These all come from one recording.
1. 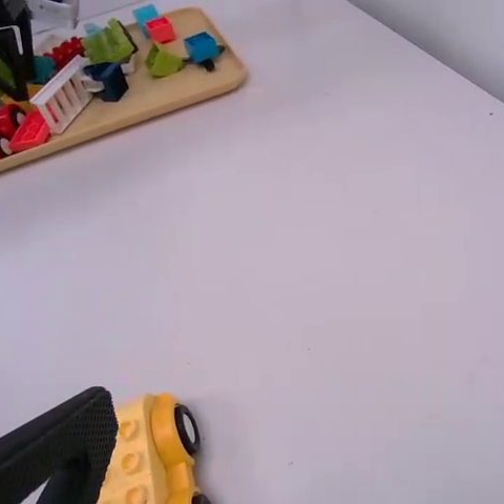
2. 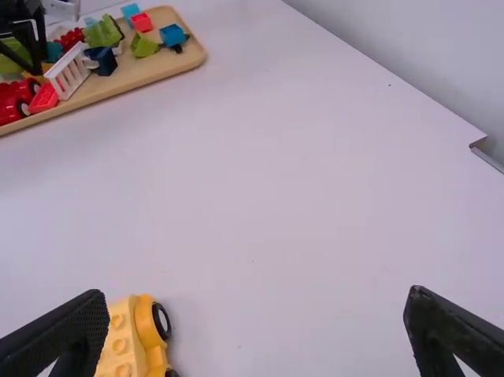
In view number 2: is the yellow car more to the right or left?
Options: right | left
left
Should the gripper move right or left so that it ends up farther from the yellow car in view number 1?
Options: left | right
right
